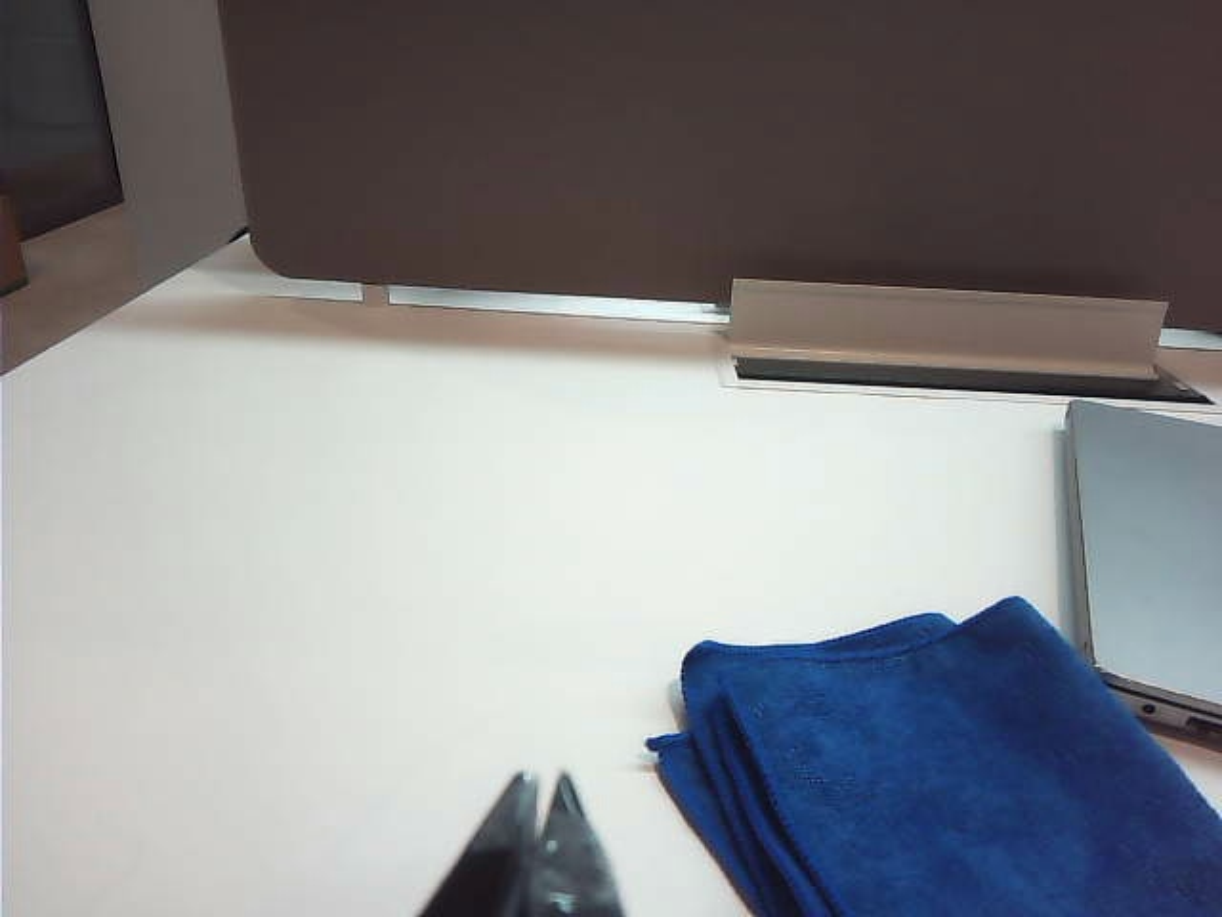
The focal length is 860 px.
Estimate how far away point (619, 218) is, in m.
0.739
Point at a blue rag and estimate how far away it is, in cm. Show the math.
Pixel: (955, 767)
Endpoints: (657, 756), (1169, 756)
Size in pixels = 1169 − 657 = 512 px
Real size ≈ 17.4 cm
Depth = focal length × real size ÷ size in pixels = 860 × 17.4 ÷ 512 = 29.2 cm
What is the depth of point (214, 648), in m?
0.360
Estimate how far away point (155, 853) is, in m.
0.272
